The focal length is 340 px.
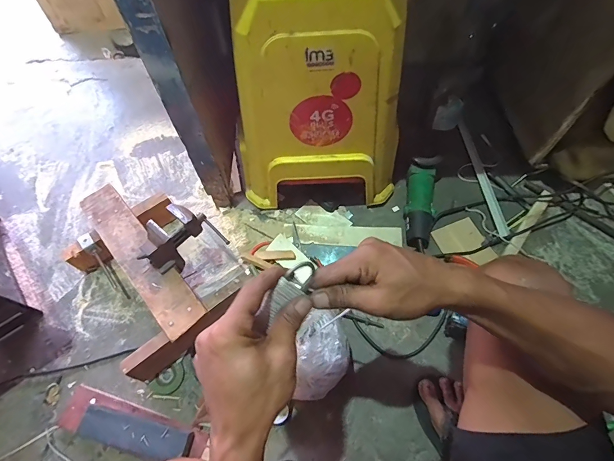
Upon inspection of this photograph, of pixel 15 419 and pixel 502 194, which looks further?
pixel 502 194

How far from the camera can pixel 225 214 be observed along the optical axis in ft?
2.825

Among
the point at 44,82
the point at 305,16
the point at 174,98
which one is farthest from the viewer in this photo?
the point at 44,82

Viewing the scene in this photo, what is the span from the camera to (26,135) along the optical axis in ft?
3.307

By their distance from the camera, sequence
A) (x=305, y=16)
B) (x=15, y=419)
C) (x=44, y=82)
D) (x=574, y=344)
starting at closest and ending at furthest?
(x=574, y=344), (x=305, y=16), (x=15, y=419), (x=44, y=82)

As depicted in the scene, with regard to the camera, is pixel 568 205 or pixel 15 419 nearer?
pixel 15 419

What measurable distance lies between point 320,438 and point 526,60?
921mm

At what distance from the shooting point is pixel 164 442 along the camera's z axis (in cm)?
60.1

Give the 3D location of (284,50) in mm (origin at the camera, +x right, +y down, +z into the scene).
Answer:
(-35, -280, 537)

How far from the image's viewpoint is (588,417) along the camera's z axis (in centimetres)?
35.8

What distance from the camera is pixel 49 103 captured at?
3.479 feet

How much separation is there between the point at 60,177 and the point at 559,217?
4.275 feet

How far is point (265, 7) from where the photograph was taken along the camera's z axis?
1.603 ft

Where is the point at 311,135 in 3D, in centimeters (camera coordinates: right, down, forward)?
(0.9, -18.8, 68.3)

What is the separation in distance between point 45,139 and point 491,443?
4.112 ft

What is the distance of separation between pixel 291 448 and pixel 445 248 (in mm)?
536

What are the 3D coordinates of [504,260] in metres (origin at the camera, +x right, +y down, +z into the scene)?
(0.231, 0.035, 0.403)

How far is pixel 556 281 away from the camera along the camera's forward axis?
369mm

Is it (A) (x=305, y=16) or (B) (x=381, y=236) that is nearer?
(A) (x=305, y=16)

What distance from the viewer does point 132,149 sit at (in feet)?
3.175

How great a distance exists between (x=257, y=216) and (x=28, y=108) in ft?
2.724

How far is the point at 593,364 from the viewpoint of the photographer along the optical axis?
30.2 cm

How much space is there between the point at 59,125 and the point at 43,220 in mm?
336
